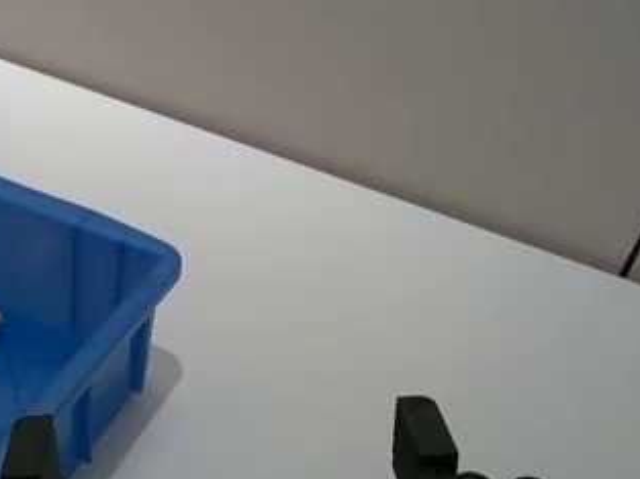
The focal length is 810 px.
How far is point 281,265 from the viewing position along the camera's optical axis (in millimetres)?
472

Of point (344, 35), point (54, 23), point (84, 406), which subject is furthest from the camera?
point (54, 23)

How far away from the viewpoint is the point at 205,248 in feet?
1.541

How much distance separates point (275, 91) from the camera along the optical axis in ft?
1.820

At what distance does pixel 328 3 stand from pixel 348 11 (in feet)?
0.046

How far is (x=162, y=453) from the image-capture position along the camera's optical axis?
34.7cm

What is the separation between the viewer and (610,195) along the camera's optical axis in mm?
517

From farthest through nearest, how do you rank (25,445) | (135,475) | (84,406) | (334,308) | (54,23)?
(54,23), (334,308), (135,475), (84,406), (25,445)

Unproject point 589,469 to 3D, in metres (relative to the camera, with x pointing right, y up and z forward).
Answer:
(0.123, -0.106, 0.395)

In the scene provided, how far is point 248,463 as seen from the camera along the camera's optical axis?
353mm

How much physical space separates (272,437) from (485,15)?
0.904ft

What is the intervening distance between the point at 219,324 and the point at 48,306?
9.0 centimetres

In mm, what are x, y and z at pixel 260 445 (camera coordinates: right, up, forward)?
(-27, -92, 363)

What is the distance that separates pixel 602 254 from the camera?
0.539 m

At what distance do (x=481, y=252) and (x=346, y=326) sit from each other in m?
0.126

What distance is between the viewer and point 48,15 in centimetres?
58.3

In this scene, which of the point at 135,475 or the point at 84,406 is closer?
the point at 84,406

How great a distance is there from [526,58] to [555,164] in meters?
0.070

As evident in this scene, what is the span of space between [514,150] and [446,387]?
0.175 metres

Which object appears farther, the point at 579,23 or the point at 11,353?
the point at 579,23

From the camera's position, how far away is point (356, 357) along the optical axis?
42.2 cm

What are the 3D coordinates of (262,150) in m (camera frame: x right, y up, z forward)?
(-0.042, 0.064, 0.576)

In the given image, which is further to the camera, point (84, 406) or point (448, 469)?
point (84, 406)
